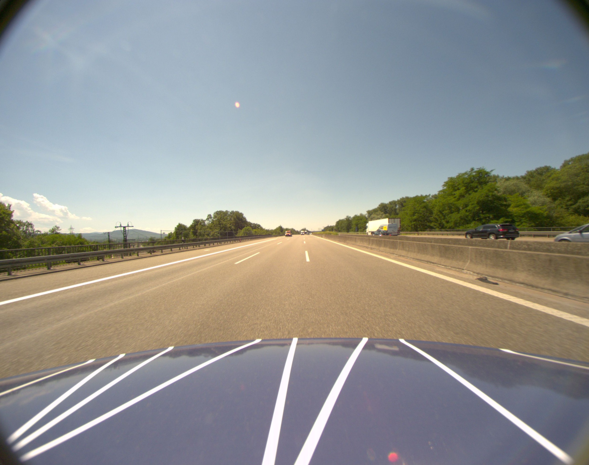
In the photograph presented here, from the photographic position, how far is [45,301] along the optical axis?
5.58 meters

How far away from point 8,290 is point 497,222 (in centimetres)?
5286

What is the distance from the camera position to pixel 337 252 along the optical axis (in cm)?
1613

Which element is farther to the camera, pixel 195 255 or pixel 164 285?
pixel 195 255

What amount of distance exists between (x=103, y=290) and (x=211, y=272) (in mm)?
3446

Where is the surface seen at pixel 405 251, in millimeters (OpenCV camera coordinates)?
(5839, 886, 10988)

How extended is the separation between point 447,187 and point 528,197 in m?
15.2

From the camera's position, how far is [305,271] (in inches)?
333

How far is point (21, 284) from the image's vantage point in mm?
7705

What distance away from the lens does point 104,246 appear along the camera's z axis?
44.8ft

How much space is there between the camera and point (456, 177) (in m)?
45.7

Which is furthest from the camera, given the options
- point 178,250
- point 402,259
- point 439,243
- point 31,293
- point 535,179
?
point 535,179

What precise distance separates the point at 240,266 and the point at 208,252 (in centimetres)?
1035

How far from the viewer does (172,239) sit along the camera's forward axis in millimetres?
20717

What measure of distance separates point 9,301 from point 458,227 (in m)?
54.8

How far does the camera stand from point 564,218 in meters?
48.2

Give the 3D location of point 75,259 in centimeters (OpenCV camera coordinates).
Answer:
(-1146, 127, 1074)

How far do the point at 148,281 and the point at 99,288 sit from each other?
131cm

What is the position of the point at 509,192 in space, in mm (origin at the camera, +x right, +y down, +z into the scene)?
(48682, -9609, 47006)

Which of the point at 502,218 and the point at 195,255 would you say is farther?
the point at 502,218

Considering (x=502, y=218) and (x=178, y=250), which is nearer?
(x=178, y=250)

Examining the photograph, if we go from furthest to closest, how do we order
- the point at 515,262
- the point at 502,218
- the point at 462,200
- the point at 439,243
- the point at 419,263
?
the point at 462,200 → the point at 502,218 → the point at 439,243 → the point at 419,263 → the point at 515,262

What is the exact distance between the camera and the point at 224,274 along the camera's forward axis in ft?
27.8
